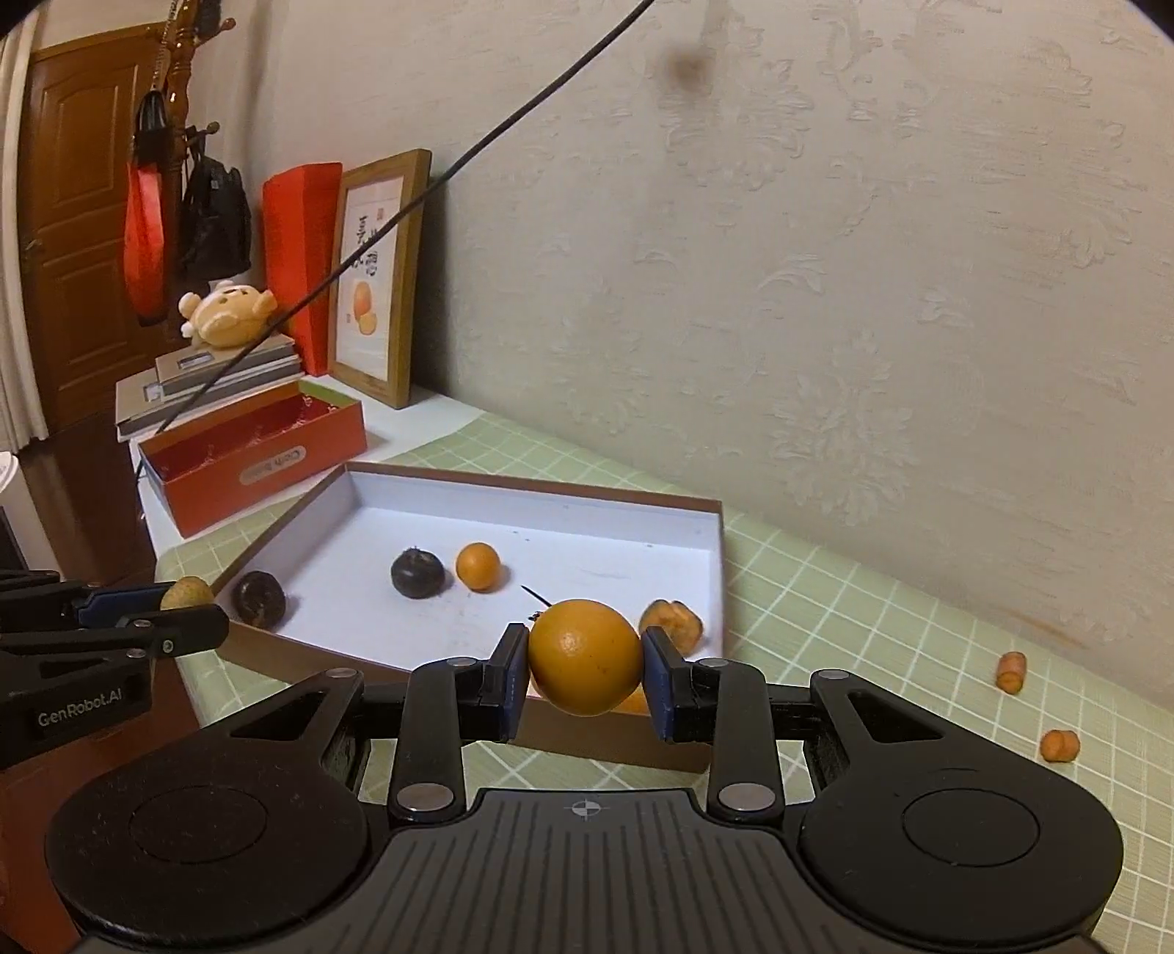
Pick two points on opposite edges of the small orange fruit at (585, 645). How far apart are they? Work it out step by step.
Physical size ≈ 3.0 cm
Endpoints: (585, 599), (585, 715)
Apparent size = 715 - 599 = 116 px
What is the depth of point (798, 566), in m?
0.415
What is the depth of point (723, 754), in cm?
6.8
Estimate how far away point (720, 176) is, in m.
0.393
